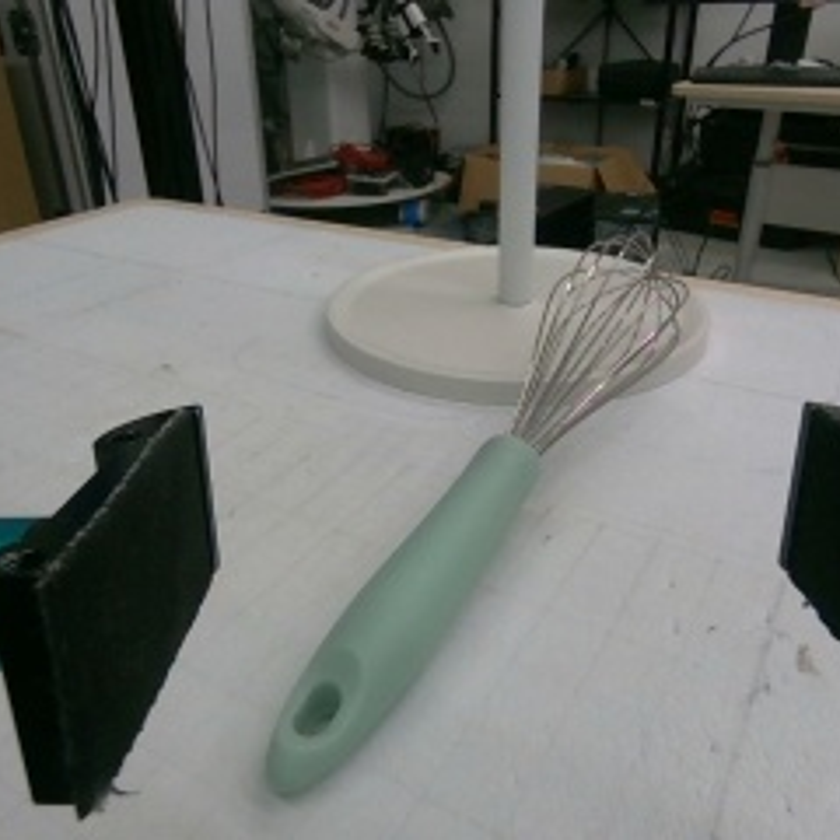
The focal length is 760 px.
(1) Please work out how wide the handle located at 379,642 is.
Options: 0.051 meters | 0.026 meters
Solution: 0.026 meters
